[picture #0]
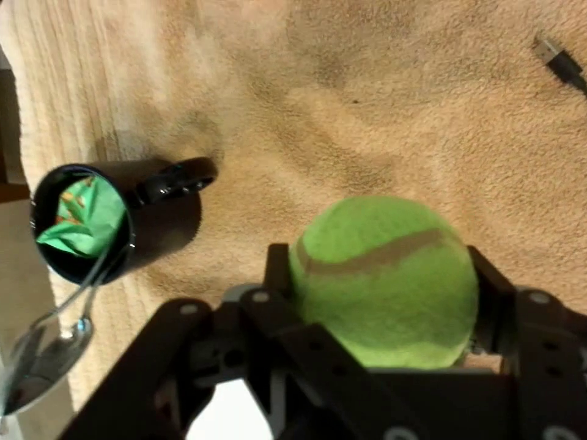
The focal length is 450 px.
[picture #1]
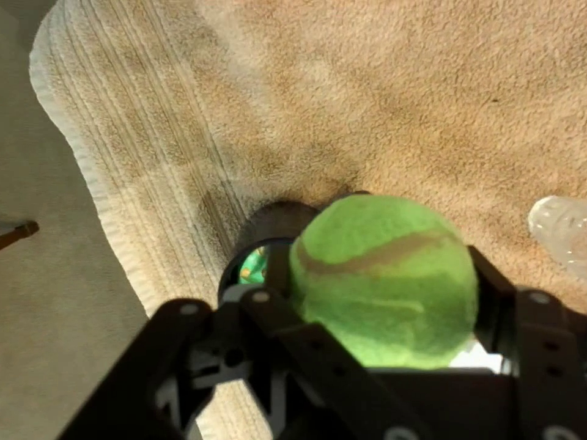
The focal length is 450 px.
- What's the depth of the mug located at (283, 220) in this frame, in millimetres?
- 294 mm
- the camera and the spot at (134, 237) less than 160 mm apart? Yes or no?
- no
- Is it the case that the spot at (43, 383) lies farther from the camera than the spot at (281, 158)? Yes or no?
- yes
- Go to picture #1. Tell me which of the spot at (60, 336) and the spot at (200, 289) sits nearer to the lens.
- the spot at (200, 289)
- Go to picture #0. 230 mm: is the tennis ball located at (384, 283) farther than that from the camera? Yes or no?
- no
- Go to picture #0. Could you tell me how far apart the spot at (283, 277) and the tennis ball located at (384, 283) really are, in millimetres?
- 30 mm
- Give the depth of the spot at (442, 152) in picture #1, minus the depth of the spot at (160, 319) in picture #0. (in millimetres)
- 226 mm
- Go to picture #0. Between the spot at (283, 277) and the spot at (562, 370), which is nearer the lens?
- the spot at (562, 370)
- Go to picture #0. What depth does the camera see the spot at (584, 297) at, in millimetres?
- 310 mm
